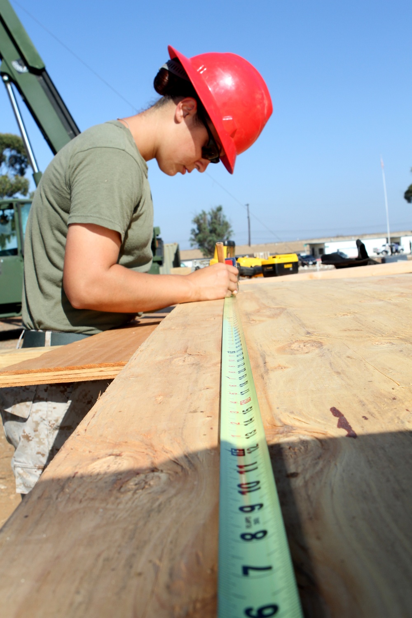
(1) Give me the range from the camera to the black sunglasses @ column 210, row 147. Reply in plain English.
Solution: Around 4 ft.
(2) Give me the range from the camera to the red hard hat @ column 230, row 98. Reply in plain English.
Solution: Around 4 ft.
